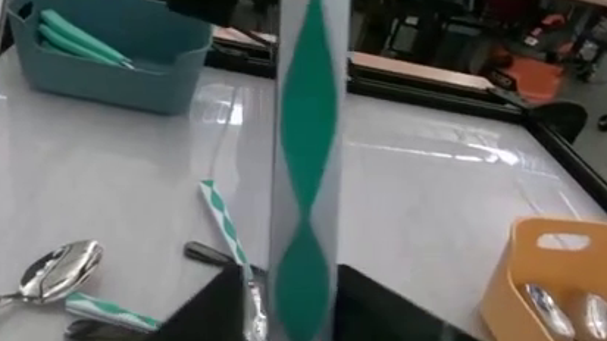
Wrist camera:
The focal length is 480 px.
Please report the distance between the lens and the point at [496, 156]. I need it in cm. 62.9 cm
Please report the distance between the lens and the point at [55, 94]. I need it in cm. 47.0 cm
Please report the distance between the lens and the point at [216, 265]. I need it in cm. 34.4 cm
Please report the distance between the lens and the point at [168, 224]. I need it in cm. 36.5 cm
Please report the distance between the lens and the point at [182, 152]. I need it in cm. 45.1 cm
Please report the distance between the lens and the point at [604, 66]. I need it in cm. 403.6 cm
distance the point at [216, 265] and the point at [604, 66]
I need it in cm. 446.7 cm
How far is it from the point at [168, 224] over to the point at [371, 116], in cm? 34.2 cm
